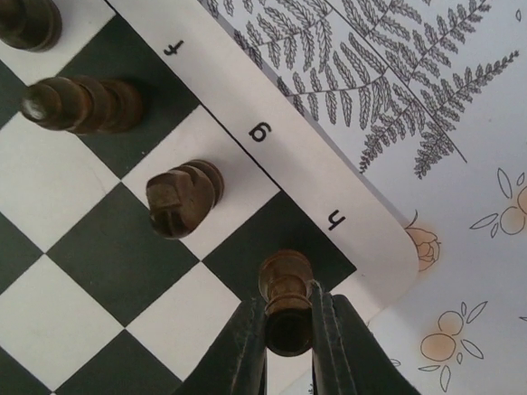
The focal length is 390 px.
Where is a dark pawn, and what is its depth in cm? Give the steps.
Pixel: (81, 105)
Edge pixels: (81, 76), (81, 133)
Apparent size = 133 − 76 = 57 px
Physical size ≈ 1.4 cm
Distance from the camera = focal length × physical size ÷ apparent size = 390 × 1.4 ÷ 57 = 9.6 cm
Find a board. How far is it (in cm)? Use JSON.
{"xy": [61, 304], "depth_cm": 13.3}
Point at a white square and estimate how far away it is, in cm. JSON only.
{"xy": [36, 173], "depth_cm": 12.5}
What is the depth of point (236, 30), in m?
0.120
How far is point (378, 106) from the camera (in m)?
0.124
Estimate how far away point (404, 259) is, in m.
0.131
